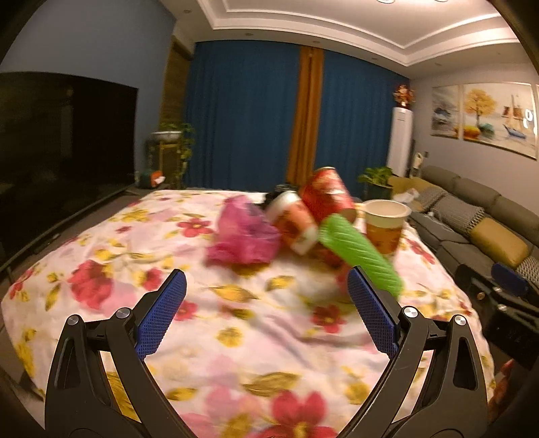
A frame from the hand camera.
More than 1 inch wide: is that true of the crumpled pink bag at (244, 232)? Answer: Yes
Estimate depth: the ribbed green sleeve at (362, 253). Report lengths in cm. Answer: 18.9 centimetres
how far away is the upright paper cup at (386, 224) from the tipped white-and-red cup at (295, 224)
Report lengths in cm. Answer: 12.4 centimetres
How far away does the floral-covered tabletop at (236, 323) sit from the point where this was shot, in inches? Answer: 7.0 inches
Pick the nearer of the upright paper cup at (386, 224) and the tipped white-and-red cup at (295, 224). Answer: The upright paper cup
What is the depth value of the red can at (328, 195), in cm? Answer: 27.3 centimetres
